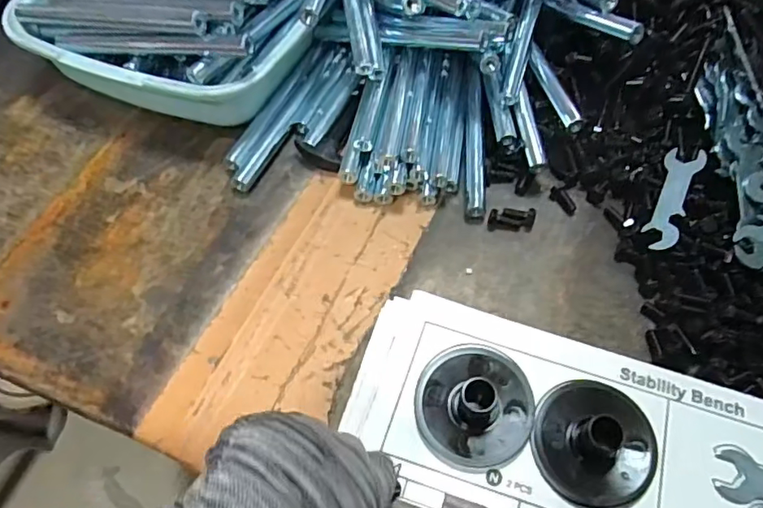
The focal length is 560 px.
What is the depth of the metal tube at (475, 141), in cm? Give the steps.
Edge pixels: (474, 63), (474, 222)
Actual size across the line of sight ≈ 13.2 cm
Apparent size = 222 - 63 = 159 px
Distance = focal length · actual size / apparent size = 560 · 13.2 / 159 = 46.5 cm
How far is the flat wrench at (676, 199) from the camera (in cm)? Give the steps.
Edge pixels: (699, 150), (663, 250)
Actual size across the line of sight ≈ 7.8 cm
Apparent size = √((699 - 663)² + (250 - 150)²) = 106 px
Distance = focal length · actual size / apparent size = 560 · 7.8 / 106 = 41.2 cm
